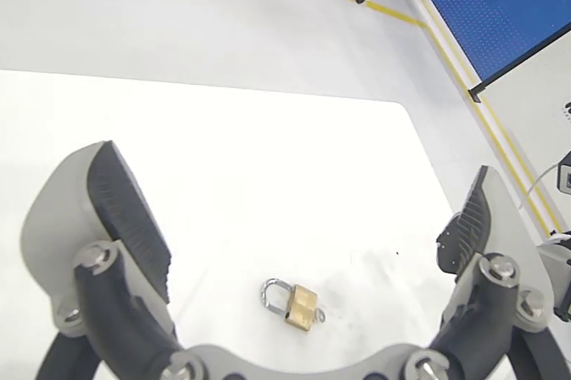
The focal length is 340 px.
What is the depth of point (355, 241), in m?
0.524
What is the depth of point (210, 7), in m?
1.534
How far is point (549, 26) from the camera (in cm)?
250.6
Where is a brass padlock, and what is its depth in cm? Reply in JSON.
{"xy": [300, 312], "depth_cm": 41.0}
